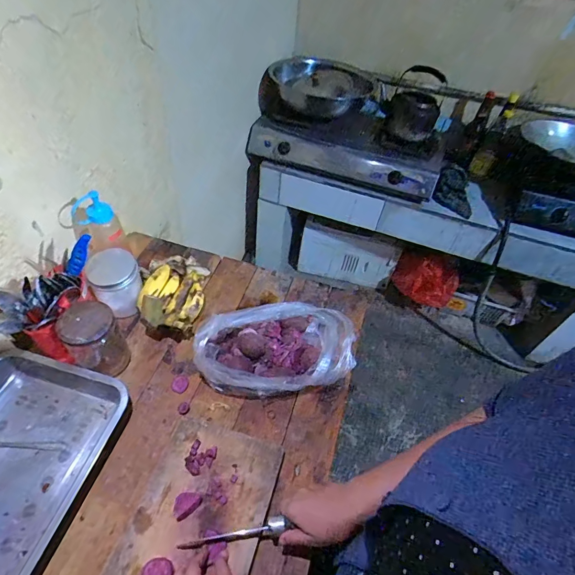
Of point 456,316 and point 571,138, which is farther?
point 456,316

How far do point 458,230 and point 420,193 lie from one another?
0.19 meters

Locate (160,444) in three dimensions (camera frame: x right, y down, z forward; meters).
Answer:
(-0.202, 0.251, 0.609)

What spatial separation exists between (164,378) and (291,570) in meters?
0.36

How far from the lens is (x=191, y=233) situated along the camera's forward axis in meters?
1.83

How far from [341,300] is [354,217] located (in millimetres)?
691

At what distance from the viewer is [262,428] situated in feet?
2.11

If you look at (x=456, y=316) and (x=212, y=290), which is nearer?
(x=212, y=290)

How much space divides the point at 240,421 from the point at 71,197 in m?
0.51

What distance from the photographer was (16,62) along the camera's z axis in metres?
0.54

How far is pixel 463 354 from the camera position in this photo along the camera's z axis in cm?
172.1

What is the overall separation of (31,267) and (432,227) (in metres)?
1.23

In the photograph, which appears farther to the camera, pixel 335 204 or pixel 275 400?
pixel 335 204

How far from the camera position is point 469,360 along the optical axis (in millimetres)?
1695

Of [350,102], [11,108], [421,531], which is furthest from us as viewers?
[350,102]

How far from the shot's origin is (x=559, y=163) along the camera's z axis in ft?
4.51

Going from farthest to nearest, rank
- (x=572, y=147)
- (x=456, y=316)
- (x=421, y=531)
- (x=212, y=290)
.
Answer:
(x=456, y=316) > (x=572, y=147) > (x=212, y=290) > (x=421, y=531)

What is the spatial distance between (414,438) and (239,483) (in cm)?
106.3

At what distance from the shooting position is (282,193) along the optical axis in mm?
1515

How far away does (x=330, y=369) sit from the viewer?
2.184 feet

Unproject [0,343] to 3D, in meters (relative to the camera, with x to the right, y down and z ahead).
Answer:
(-0.474, 0.093, 0.630)

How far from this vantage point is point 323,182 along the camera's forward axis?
142.7 cm

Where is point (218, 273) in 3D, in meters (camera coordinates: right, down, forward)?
(-0.152, -0.031, 0.839)
